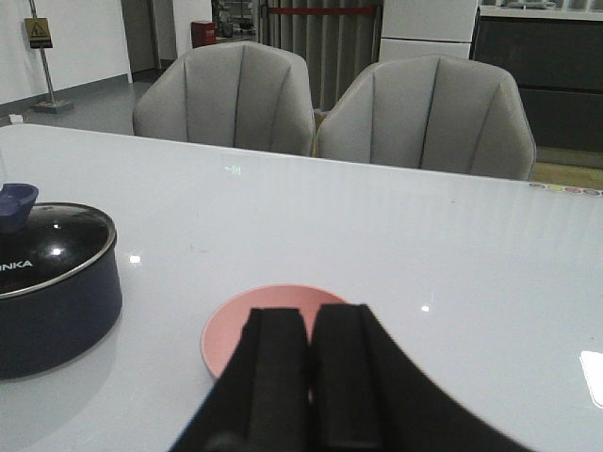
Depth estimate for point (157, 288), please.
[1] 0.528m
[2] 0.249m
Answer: [1]
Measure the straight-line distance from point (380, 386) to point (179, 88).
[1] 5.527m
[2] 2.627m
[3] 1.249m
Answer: [3]
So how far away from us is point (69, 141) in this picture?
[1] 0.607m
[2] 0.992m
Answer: [2]
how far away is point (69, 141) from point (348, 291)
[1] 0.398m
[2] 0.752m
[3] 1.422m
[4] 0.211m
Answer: [2]
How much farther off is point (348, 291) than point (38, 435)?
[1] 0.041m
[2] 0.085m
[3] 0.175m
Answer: [3]
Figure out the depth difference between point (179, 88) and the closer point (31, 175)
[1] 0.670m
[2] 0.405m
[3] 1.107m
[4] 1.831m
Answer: [2]
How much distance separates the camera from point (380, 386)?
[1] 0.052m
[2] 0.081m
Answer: [2]
